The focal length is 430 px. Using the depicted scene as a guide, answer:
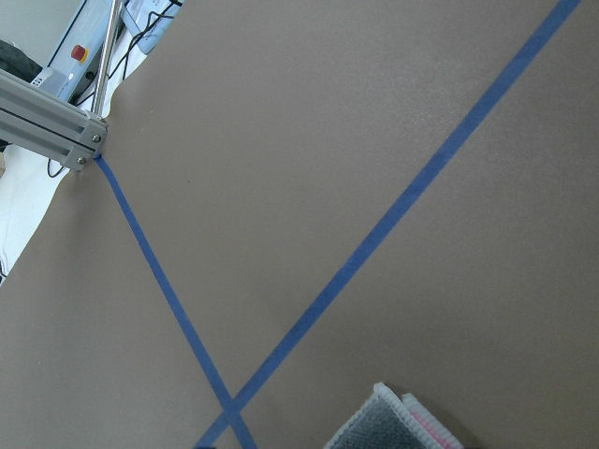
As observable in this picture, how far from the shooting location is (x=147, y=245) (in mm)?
398

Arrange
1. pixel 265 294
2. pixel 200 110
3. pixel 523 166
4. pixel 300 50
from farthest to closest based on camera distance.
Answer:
pixel 200 110, pixel 300 50, pixel 265 294, pixel 523 166

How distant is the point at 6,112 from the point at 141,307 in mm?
259

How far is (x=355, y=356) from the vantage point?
0.242 m

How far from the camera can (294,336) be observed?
0.271 metres

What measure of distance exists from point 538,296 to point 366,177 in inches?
4.71

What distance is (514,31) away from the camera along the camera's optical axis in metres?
0.243

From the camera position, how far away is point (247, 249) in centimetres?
31.9

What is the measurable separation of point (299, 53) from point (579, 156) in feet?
0.728

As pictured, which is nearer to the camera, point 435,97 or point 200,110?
point 435,97

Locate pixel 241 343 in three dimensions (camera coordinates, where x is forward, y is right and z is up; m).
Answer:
(0.296, -0.040, -0.083)

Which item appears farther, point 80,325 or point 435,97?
point 80,325

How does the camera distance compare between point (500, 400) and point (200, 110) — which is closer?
point (500, 400)

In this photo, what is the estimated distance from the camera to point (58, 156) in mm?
496

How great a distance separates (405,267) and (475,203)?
5.1 cm

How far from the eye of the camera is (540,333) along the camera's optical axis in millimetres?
193

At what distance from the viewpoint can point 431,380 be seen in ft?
0.705

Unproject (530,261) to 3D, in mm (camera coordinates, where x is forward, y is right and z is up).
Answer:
(205, 109, -18)

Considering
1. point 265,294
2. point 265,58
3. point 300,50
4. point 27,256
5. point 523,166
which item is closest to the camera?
point 523,166

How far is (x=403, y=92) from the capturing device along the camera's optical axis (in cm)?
27.6

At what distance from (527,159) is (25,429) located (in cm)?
50.7

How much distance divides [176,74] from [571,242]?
1.317 feet

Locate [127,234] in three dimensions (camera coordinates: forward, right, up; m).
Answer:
(0.424, -0.169, -0.011)
